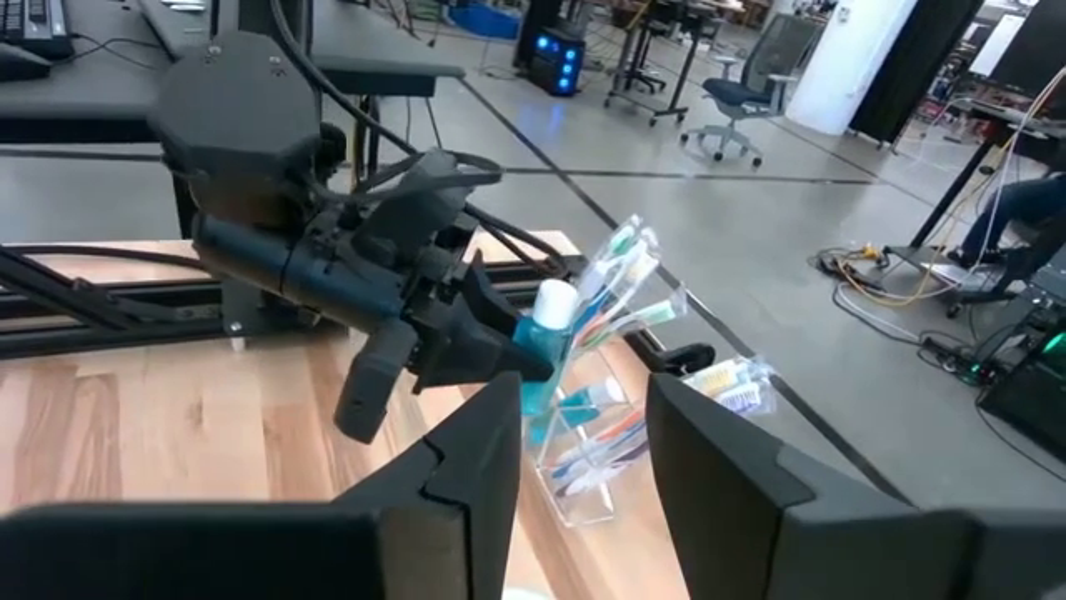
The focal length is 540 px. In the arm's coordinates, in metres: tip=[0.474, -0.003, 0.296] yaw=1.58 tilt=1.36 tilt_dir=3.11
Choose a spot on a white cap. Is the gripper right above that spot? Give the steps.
White cap: pixel (557, 294)
Spot straight below the gripper: below the picture
Gap right in the picture ≈ 0.020 m
Gap up in the picture ≈ 0.178 m
Picture right, in the arm's axes = (cos(yaw), sin(yaw)) = (cos(1.58), sin(1.58)) = (-0.009, 1.000)
Picture up, in the arm's axes = (-sin(yaw), cos(yaw)) = (-1.000, -0.009)
Move = gap right × picture right + gap up × picture up = 0.020 × (-0.009, 1.000) + 0.178 × (-1.000, -0.009) = (-0.178, 0.018) m
Target = tip + move = (0.474, -0.003) + (-0.178, 0.018) = (0.296, 0.015) m
Length of the move = √((-0.178)² + 0.018²) = 0.179 m
Lined up (within 0.02 m)? 0.179 ≥ 0.02, so no
